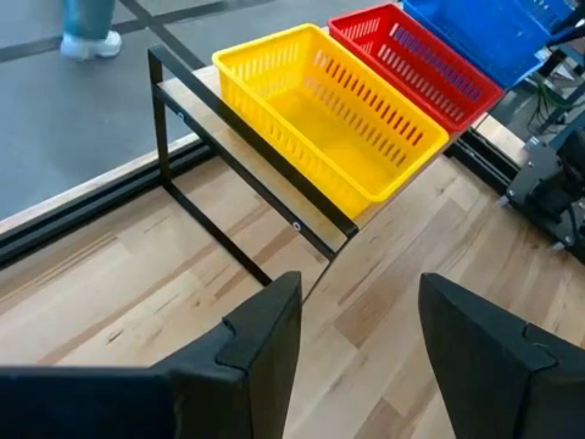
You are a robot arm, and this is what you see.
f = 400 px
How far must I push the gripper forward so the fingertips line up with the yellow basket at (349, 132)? Close to 26.4 centimeters.
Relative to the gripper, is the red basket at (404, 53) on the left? No.
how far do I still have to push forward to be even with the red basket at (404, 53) 37.6 centimeters from the fingertips.
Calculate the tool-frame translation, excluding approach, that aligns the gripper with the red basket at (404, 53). Shift 6.8 centimeters right and 8.4 centimeters up.
